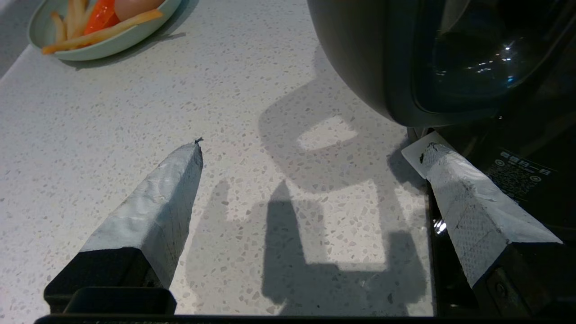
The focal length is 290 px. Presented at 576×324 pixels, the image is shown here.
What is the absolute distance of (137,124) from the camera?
0.263 metres

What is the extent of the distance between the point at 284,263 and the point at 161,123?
0.167 metres

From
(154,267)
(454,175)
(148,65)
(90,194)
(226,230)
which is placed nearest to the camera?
(154,267)

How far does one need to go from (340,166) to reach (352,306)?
88 mm

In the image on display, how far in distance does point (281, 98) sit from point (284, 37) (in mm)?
78

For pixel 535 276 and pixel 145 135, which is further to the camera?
pixel 145 135

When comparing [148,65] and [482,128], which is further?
[148,65]

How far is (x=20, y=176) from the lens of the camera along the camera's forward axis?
0.260m

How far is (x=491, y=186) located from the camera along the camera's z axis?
100 millimetres

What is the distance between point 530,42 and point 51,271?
289 millimetres

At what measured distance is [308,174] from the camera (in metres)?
0.204

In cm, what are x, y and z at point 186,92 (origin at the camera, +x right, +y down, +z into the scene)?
(-9.6, -7.0, 27.1)

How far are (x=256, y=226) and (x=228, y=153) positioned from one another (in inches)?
2.55

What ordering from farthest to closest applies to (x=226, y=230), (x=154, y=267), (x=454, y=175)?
(x=226, y=230)
(x=454, y=175)
(x=154, y=267)

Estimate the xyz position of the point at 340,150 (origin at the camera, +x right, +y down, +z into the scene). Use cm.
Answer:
(3.6, -1.2, 20.8)

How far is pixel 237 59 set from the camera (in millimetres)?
279

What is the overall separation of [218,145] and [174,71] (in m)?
0.114

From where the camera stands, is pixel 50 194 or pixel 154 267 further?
pixel 50 194

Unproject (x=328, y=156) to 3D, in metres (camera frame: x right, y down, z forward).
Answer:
(0.027, -0.008, 0.207)

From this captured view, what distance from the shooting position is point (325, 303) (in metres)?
0.162

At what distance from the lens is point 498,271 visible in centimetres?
8.4

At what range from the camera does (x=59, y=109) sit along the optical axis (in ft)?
0.976

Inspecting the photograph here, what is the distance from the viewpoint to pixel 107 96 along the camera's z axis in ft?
0.955
